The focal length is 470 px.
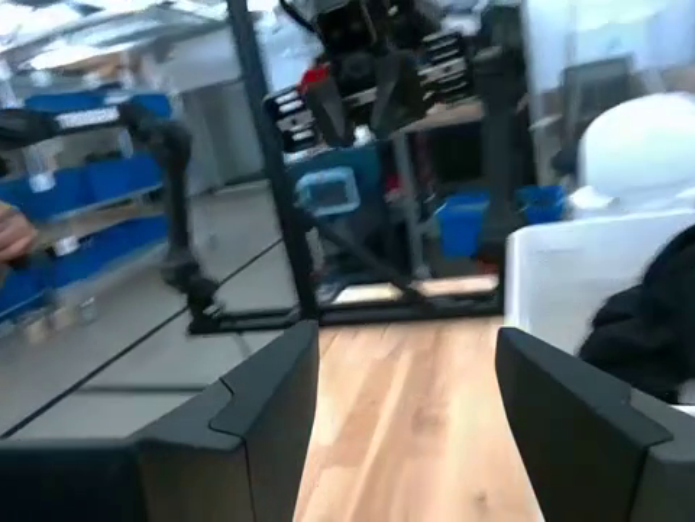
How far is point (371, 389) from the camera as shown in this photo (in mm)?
650

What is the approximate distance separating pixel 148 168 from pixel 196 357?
8.160ft

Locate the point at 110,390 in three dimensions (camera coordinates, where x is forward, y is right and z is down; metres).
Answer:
(2.446, -1.217, 0.669)

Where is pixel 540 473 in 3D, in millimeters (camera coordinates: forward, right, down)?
(84, 36, 39)

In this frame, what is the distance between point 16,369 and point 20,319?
1.743ft

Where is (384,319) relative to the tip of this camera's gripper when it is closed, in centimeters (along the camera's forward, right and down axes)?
(73.0, 5.2, 8.6)

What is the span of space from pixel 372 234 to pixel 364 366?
224.2 centimetres

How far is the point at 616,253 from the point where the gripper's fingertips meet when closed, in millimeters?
394

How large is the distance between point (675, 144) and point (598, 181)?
10.78 inches

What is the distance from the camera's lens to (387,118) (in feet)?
1.163

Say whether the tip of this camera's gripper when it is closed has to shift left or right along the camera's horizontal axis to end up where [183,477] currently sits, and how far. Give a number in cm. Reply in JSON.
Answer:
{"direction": "left", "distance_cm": 3.0}

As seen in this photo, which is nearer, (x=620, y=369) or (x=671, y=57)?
(x=620, y=369)

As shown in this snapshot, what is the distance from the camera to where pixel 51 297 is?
11.813ft

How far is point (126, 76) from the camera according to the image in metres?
4.375

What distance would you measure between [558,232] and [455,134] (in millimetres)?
2743

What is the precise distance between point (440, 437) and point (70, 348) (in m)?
3.308

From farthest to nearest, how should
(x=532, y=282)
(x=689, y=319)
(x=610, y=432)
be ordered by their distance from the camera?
(x=532, y=282) → (x=689, y=319) → (x=610, y=432)

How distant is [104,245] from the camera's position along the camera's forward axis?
403.7cm

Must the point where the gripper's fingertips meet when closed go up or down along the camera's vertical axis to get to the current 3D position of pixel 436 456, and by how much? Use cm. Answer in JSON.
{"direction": "down", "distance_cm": 19.1}

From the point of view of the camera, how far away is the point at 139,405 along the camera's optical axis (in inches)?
88.33

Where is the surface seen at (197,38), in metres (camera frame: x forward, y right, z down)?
(4.798, -1.512, -2.252)

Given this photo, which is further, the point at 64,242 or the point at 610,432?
the point at 64,242

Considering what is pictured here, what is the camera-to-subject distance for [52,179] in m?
3.589

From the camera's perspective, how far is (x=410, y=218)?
2.730m

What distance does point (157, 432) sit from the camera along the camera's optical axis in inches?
2.33

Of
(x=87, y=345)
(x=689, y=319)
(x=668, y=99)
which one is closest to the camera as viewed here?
(x=689, y=319)

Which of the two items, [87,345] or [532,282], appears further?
[87,345]
